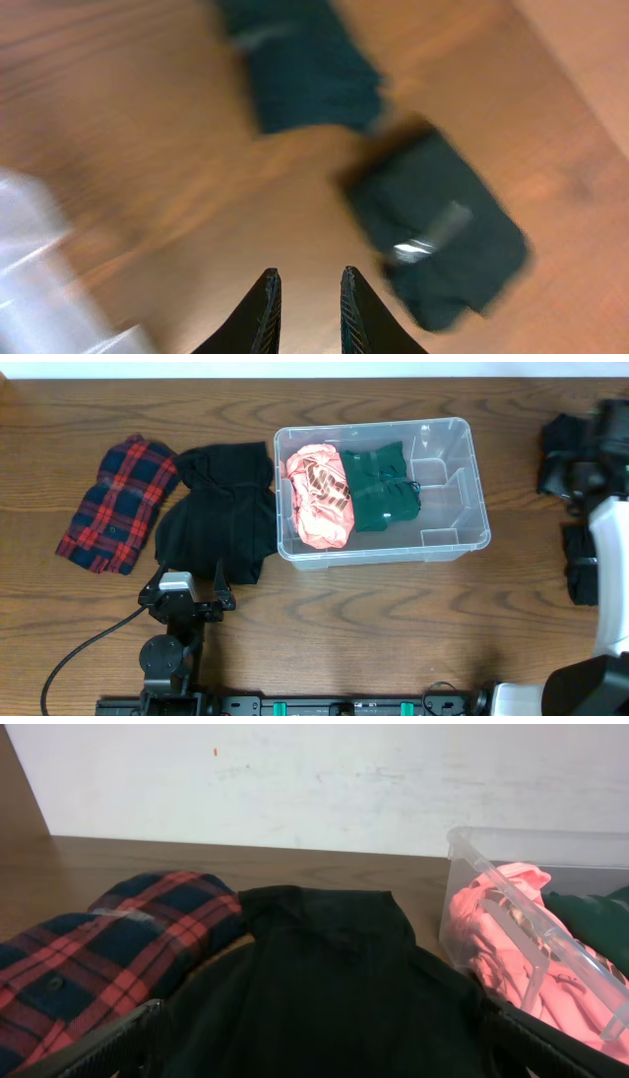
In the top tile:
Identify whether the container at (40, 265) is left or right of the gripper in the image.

left

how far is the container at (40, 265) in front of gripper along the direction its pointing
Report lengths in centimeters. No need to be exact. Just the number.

15

